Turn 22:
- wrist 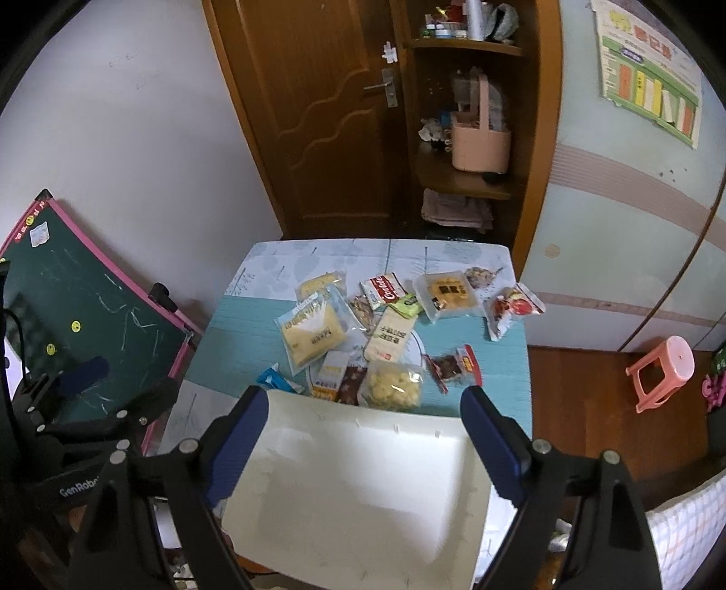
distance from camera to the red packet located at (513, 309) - 397 mm
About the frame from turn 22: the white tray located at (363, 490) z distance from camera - 333 mm
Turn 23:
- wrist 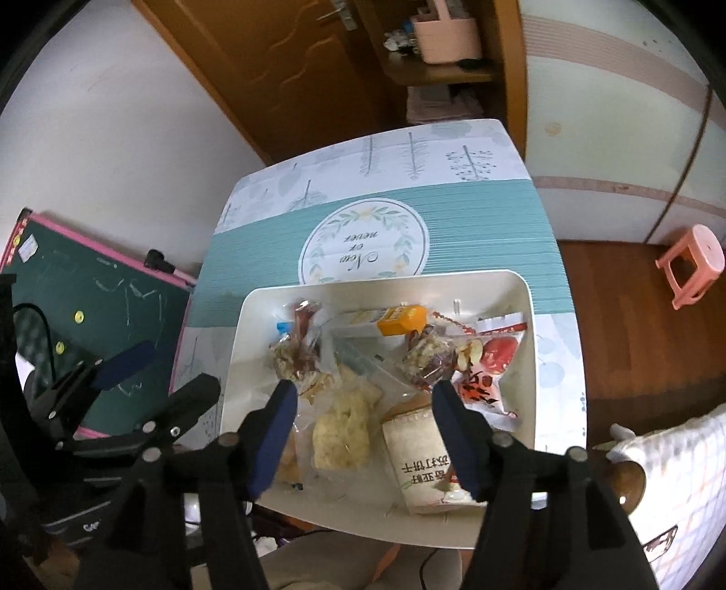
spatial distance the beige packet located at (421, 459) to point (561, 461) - 189 mm
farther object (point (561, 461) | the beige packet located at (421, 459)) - the beige packet located at (421, 459)
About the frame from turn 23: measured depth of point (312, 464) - 256 mm
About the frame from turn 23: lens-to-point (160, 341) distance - 615 mm
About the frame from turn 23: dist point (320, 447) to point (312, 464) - 32 mm
